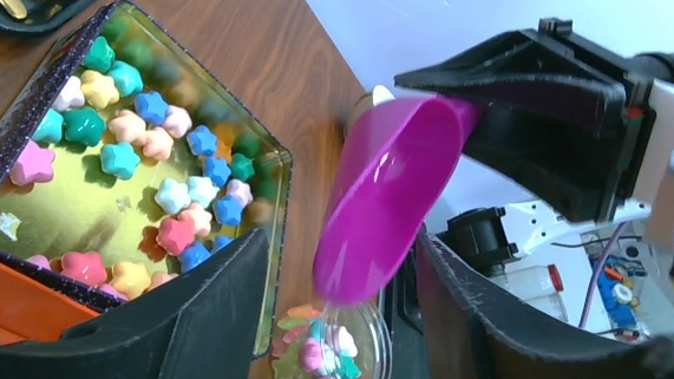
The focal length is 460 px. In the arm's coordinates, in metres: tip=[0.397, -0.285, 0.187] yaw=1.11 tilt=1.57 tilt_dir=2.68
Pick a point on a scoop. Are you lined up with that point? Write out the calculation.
Scoop: pixel (388, 195)
Where the gripper would land if lowered straight down: (46, 345)
Gap right in the picture ≈ 0.052 m
Gap up in the picture ≈ 0.056 m
Picture right, in the arm's axes = (cos(yaw), sin(yaw)) = (cos(1.11), sin(1.11)) = (0.445, 0.896)
Picture up, in the arm's axes = (-sin(yaw), cos(yaw)) = (-0.896, 0.445)
Move = gap right × picture right + gap up × picture up = 0.052 × (0.445, 0.896) + 0.056 × (-0.896, 0.445) = (-0.027, 0.072) m
New position = tip + move = (0.397, -0.285) + (-0.027, 0.072) = (0.370, -0.213) m
Distance to move = √((-0.027)² + 0.072²) = 0.077 m
Lined up (within 0.02 m)? 0.077 ≥ 0.02, so no
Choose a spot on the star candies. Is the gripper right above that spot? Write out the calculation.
Star candies: pixel (118, 161)
Where the gripper would land if lowered straight down: (46, 345)
Gap right in the picture ≈ -0.013 m, ignoring height (the point only appears right of the landing spot because of the viewpoint)
Gap up in the picture ≈ 0.100 m
Picture right, in the arm's axes = (cos(yaw), sin(yaw)) = (cos(1.11), sin(1.11)) = (0.445, 0.896)
Picture up, in the arm's axes = (-sin(yaw), cos(yaw)) = (-0.896, 0.445)
Move = gap right × picture right + gap up × picture up = -0.013 × (0.445, 0.896) + 0.100 × (-0.896, 0.445) = (-0.095, 0.033) m
New position = tip + move = (0.397, -0.285) + (-0.095, 0.033) = (0.302, -0.252) m
Distance to move = √((-0.095)² + 0.033²) = 0.101 m
Lined up (within 0.02 m)? 0.101 ≥ 0.02, so no
